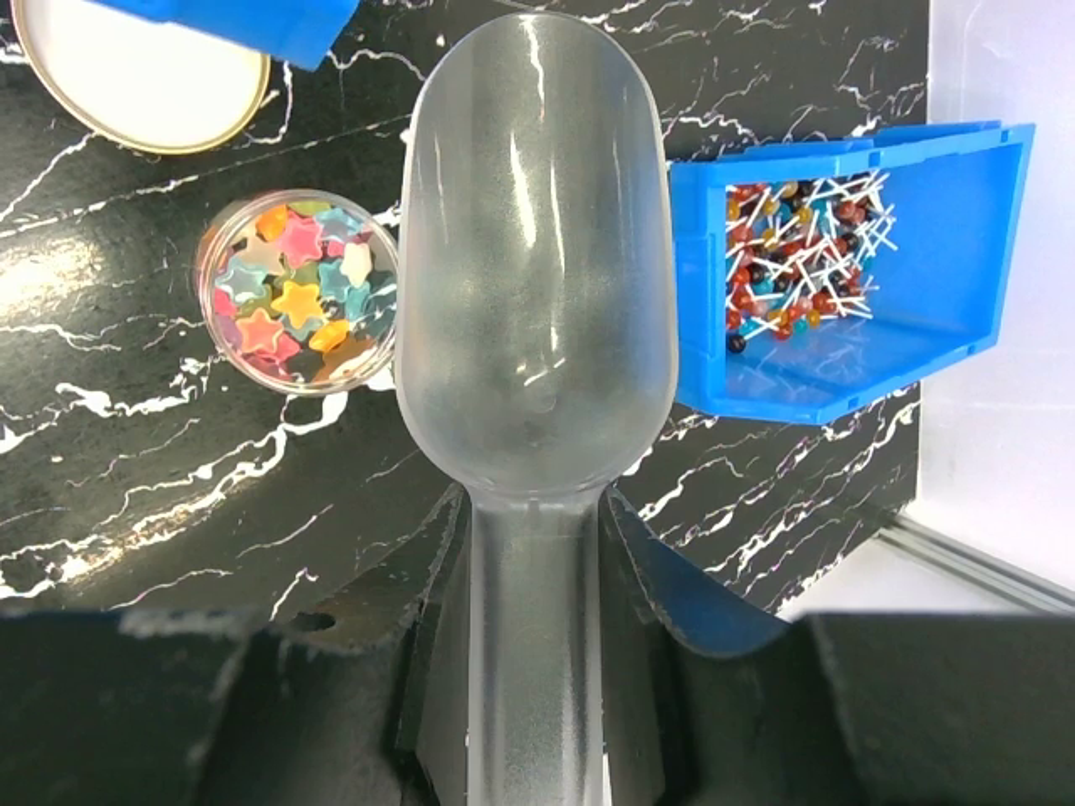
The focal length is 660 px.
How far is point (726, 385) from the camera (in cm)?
43.1
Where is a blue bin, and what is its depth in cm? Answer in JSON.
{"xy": [953, 185], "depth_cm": 46.4}
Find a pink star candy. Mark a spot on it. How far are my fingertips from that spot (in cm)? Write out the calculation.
Where the fingertips would meet: pixel (536, 496), depth: about 14.9 cm
Pink star candy: pixel (299, 242), depth: about 29.8 cm
Forward = object depth - fingertip depth = 29.8 - 14.9 = 14.9 cm
Right of the fingertips: about -10.9 cm
Down from the fingertips: about -9.6 cm
Straight-line distance = sqrt(forward^2 + right^2 + down^2) = sqrt(14.9^2 + (-10.9)^2 + (-9.6)^2) = 20.8 cm
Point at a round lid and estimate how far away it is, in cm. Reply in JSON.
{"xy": [162, 88], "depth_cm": 26.6}
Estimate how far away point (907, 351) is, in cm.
46.1
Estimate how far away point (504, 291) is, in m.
0.117
